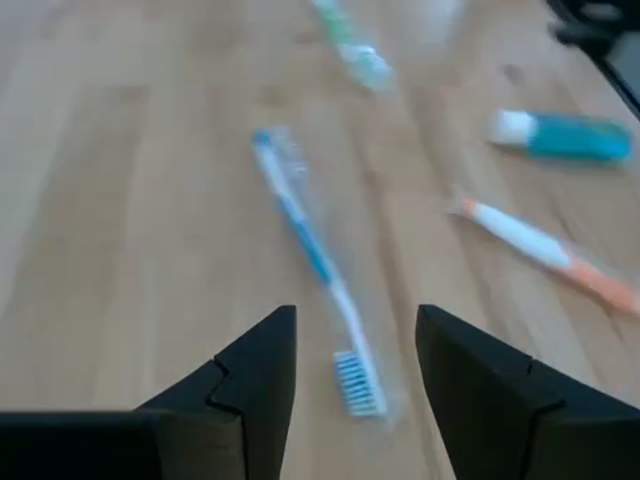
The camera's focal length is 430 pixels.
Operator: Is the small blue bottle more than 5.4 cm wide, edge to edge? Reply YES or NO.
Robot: NO
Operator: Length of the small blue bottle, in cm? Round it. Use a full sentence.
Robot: At its longest, the small blue bottle measures roughly 9 cm.
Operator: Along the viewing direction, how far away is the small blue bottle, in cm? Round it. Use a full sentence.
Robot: The image puts the small blue bottle at a depth of 28 cm.
